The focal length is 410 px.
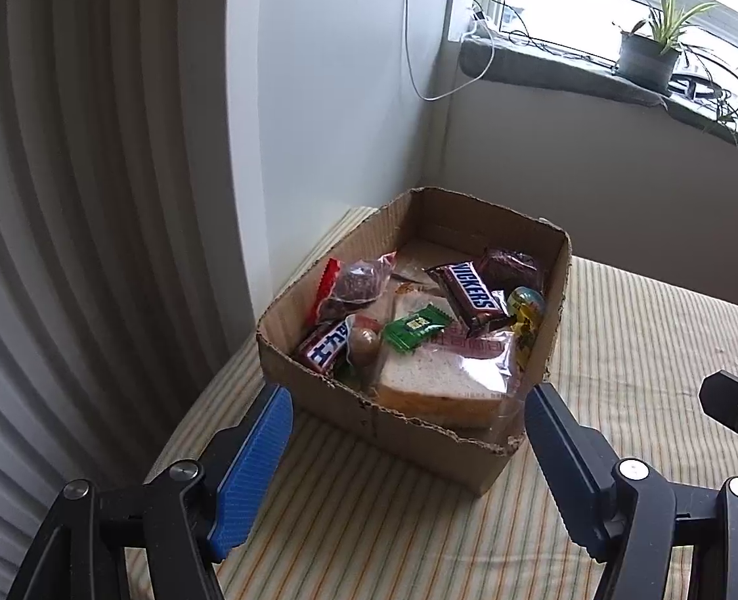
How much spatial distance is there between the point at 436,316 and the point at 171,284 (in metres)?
0.242

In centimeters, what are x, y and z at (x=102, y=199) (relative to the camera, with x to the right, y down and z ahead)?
(-22.6, -8.0, 27.8)

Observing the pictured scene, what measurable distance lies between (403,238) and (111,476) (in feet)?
1.376

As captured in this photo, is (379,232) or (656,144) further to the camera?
(656,144)

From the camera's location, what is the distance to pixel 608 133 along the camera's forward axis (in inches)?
26.05

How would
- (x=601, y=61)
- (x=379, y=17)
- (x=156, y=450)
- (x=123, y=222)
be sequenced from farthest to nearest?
(x=601, y=61), (x=156, y=450), (x=379, y=17), (x=123, y=222)

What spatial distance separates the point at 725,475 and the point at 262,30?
1.588ft

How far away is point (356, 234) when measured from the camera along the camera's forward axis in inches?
13.05

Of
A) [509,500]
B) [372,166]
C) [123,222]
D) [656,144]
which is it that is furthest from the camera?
[656,144]

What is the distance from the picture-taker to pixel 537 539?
19.6 cm

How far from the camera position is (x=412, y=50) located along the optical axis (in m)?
0.537

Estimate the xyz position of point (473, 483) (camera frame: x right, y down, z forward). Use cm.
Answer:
(5.9, 10.8, 21.4)

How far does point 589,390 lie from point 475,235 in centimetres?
19.7

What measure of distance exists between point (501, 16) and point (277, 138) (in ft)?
3.573

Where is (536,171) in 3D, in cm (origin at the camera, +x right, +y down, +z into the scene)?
(35.3, -27.2, 77.4)

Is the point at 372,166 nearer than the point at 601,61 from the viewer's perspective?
Yes

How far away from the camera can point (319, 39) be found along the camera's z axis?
0.294m

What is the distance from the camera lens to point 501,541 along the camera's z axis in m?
0.198

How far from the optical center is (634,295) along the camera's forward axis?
380 mm

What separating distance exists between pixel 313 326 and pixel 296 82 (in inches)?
7.64

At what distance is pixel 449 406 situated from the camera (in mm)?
235

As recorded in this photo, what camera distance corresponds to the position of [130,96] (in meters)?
0.236

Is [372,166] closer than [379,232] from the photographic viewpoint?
No
